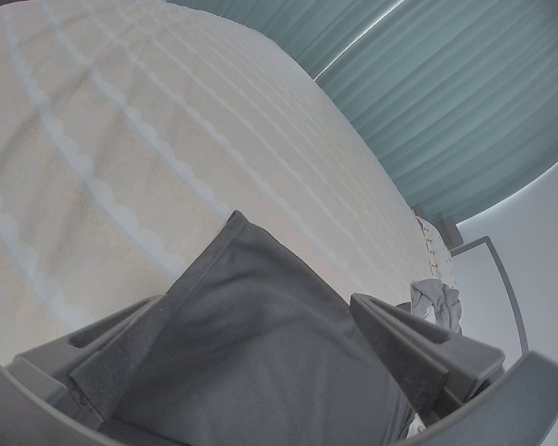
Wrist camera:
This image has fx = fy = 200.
Question: camera to the point at (133, 224) distance pls
(a) 13.3 centimeters
(b) 21.5 centimeters
Answer: a

Question: What's the depth to the point at (205, 262)?
(a) 16.4 centimeters
(b) 10.6 centimeters
Answer: a

Question: Pick the nearer of the point at (414, 174) and the point at (209, 70).
(a) the point at (414, 174)
(b) the point at (209, 70)
Answer: b

Question: Find the distance between the point at (109, 126) and the camera.
(a) 24.9 centimeters
(b) 13.5 centimeters
Answer: b

Question: Say which is nearer to the lens: the point at (410, 155) or the point at (162, 59).
(a) the point at (410, 155)
(b) the point at (162, 59)
Answer: b

Question: What's the 3D distance the point at (205, 262) to the point at (209, 70)?
(a) 34.9 centimeters
(b) 74.6 centimeters
Answer: a

